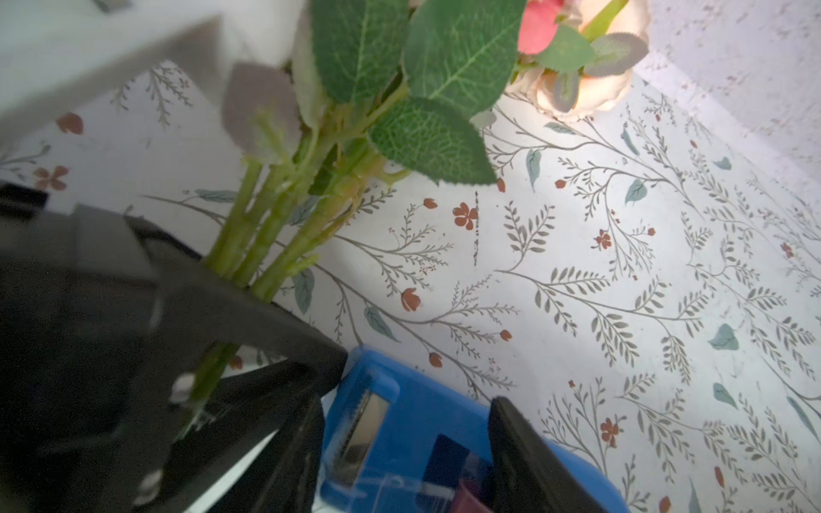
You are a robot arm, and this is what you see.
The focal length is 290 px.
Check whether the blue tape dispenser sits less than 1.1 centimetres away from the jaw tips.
no
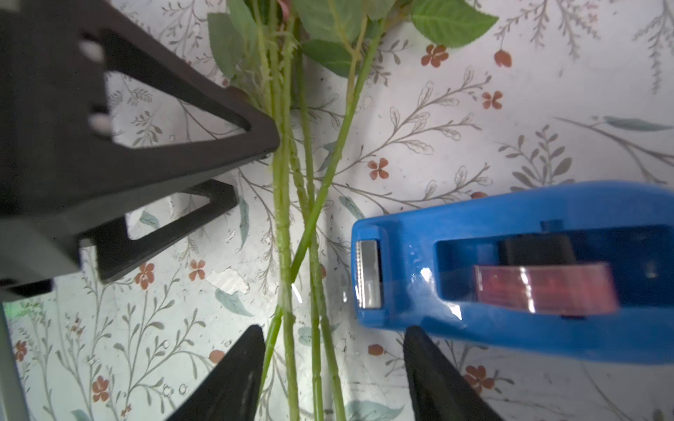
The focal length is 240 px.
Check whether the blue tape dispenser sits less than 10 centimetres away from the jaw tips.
yes
